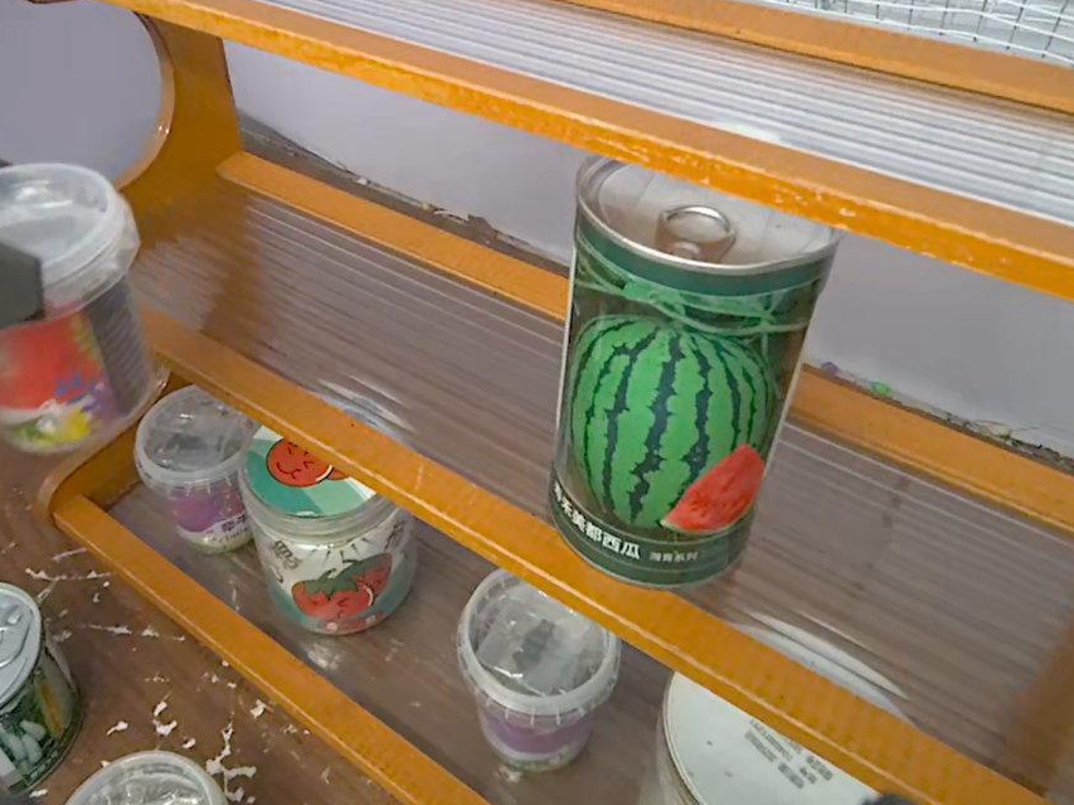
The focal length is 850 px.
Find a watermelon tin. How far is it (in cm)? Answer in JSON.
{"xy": [701, 272], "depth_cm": 21.5}
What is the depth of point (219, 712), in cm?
43.1
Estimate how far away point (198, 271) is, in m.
0.437
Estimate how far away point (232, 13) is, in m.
0.306
